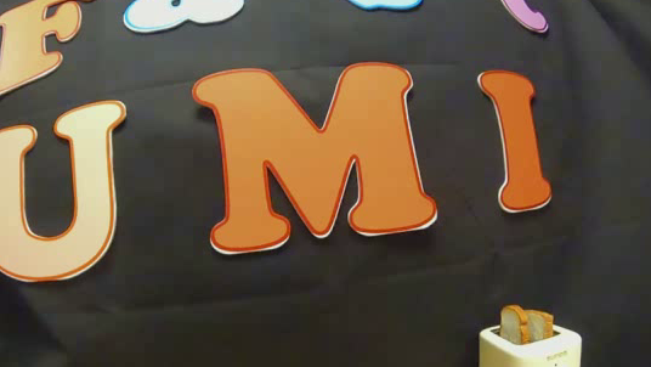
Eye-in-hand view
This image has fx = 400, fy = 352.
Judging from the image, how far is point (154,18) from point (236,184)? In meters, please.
0.343 m
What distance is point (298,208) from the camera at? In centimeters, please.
45.5 cm
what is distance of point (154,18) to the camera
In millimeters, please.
523 mm
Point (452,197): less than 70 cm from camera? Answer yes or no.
yes
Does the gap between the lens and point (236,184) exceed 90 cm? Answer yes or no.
no
